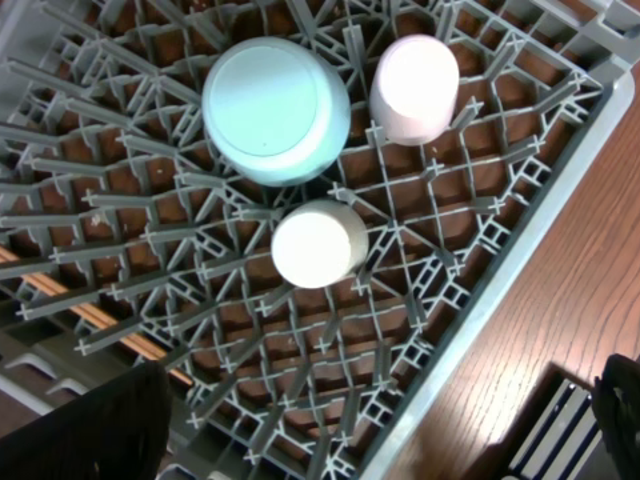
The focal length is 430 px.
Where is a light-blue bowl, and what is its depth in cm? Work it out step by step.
Location: (276, 110)
Opposite edges: (221, 56), (329, 164)
Span in the image = √((329 − 221)² + (164 − 56)²) = 153 px
True span ≈ 11.3 cm
Depth = focal length × true span / span in the image = 430 × 11.3 / 153 = 31.8 cm
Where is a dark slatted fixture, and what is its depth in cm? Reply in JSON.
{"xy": [580, 427], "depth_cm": 41.4}
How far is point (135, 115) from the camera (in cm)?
40.5
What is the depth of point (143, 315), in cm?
41.5
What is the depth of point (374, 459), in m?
0.413
